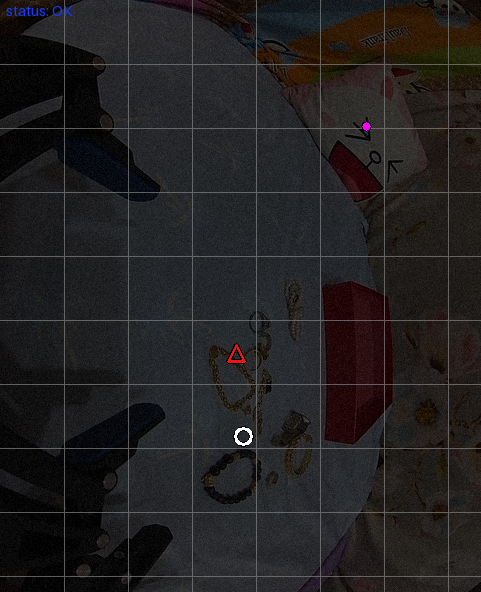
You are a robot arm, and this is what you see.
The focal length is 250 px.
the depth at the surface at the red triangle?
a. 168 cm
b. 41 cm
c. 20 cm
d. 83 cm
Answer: c. 20 cm
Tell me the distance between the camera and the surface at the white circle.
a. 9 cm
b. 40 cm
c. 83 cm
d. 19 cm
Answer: d. 19 cm
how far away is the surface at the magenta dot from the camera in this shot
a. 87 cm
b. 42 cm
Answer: b. 42 cm
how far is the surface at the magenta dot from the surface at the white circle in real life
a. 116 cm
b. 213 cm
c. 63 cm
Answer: c. 63 cm
